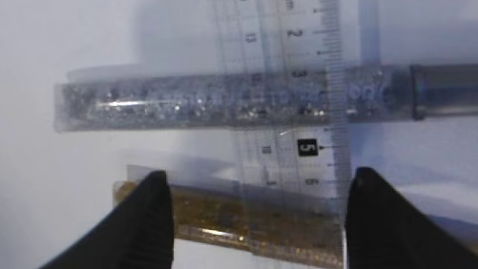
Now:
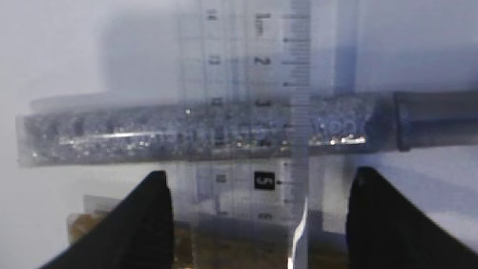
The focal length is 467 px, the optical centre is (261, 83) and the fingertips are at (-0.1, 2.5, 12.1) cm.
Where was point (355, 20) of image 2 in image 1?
out of view
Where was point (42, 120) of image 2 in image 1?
[79, 87]
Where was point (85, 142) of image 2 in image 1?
[120, 108]
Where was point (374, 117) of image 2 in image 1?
[391, 85]
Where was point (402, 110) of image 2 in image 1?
[418, 80]
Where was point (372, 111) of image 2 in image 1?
[389, 79]
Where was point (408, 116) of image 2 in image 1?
[424, 86]
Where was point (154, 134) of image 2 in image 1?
[185, 99]
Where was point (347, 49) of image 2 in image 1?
[370, 23]
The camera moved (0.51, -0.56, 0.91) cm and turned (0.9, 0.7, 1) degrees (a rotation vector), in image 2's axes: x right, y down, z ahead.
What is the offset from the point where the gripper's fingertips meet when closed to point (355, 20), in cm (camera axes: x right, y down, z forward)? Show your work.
In image 1: out of view, so can't triangulate
Depth ≈ 11.0 cm
Right of the camera = (x − centre x) × depth / focal length = (355 − 261) × 11.0 / 467 = 2.2 cm
Down from the camera = (y − centre y) × depth / focal length = (20 − 83) × 11.0 / 467 = -1.5 cm
Offset = (right, down, depth) − fingertips = (2.2, -1.5, 11.0) − (-0.1, 2.5, 12.1) = (2.3, -4.0, -1.1) cm
If I closed now, would that point be between the fingertips? no
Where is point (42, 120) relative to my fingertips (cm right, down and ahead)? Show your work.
In image 1: (79, 87)
Lens distortion: small
Corrected for the turn = (79, 87) rotated by (-0.9, -0.7, -1) degrees = (73, 98)
Shift in x = 73 − 42 = 31 px
Pixels from centre = 73 − 261 = -188 px
Depth = (focal length × move right − pixels from centre × move ahead) / shift = (467 × 0.51 − (-188) × 0.91) / 31 = (238.17 − (-171.08)) / 31 = 409.25 / 31 = 13.2 cm
Right of the camera = (x − centre x) × depth / focal length = (42 − 261) × 13.2 / 467 = -6.2 cm
Down from the camera = (y − centre y) × depth / focal length = (120 − 83) × 13.2 / 467 = 1.0 cm
Offset = (right, down, depth) − fingertips = (-6.2, 1.0, 13.2) − (-0.1, 2.5, 12.1) = (-6.1, -1.5, 1.1) cm
If I closed now, would that point be between the fingertips? no
